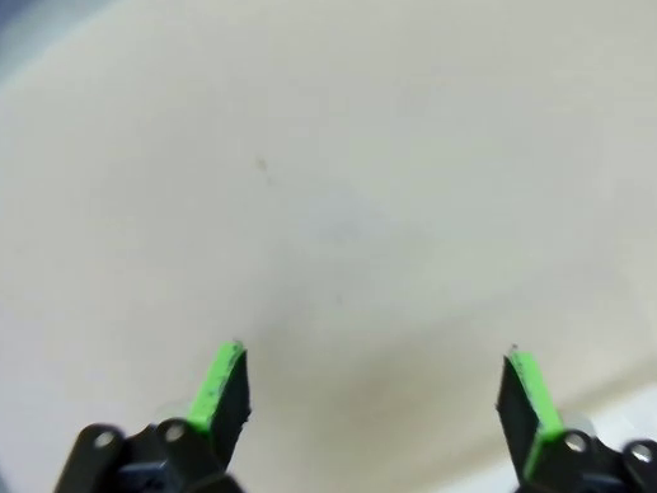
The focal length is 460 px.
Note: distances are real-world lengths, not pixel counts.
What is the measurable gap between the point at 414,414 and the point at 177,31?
29.3 centimetres

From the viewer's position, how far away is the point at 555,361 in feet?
0.788

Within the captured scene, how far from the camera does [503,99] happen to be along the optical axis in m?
0.250

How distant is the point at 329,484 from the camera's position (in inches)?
10.12

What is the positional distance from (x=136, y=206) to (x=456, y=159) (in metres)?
0.201

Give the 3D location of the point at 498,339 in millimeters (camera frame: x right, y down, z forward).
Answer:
(96, 53, 246)

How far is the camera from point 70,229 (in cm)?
28.9

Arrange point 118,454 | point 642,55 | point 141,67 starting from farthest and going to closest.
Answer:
point 141,67, point 642,55, point 118,454

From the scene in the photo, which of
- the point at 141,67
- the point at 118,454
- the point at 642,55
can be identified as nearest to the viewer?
the point at 118,454

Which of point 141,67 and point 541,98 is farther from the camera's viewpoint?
point 141,67

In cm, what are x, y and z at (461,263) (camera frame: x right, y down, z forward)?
(7.5, 1.0, 25.0)

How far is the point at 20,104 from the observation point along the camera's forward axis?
304 millimetres

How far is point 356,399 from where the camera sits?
0.256 meters

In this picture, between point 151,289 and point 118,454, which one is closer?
point 118,454

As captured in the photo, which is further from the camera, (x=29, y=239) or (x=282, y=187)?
(x=29, y=239)

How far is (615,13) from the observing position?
0.239 metres

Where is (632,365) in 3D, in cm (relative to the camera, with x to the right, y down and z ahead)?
(18.5, 7.3, 23.2)

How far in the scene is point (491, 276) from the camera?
0.248 metres

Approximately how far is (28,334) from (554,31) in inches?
16.69

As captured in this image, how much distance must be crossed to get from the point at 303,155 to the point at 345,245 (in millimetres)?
58

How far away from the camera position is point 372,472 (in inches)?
9.98

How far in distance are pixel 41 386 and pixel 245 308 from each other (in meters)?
0.183

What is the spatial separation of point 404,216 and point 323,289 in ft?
0.202
